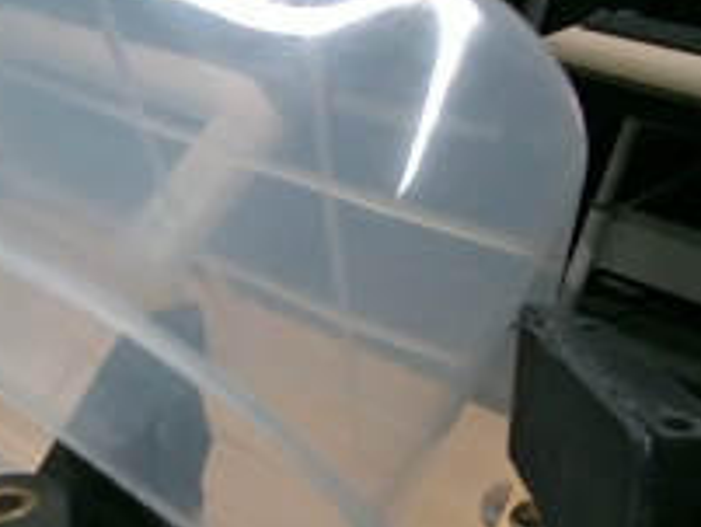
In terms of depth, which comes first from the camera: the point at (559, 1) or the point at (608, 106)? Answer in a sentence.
It's the point at (608, 106).

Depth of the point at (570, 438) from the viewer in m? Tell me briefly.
Roughly 0.09 m.

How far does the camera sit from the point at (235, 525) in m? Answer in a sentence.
I'd estimate 0.07 m.

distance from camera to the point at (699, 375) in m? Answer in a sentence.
The depth is 1.84 m.

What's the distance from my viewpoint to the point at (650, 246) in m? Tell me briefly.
1.66 m or so.

